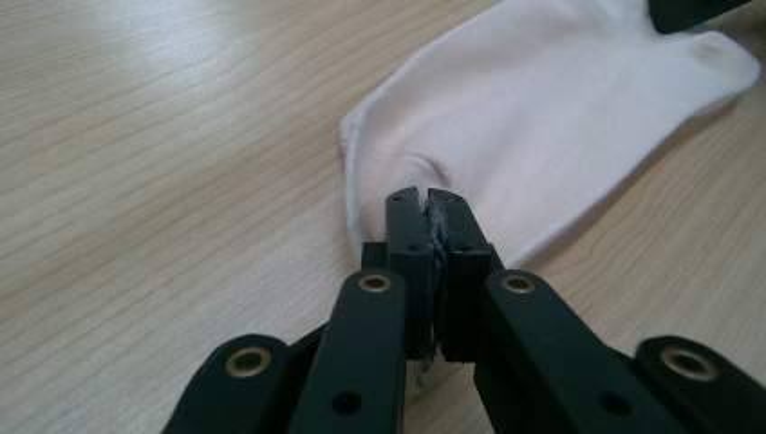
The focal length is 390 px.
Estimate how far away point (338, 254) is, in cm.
11.2
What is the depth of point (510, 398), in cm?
6.4
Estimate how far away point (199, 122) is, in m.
0.129
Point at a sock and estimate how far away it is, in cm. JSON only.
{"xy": [542, 116], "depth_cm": 13.7}
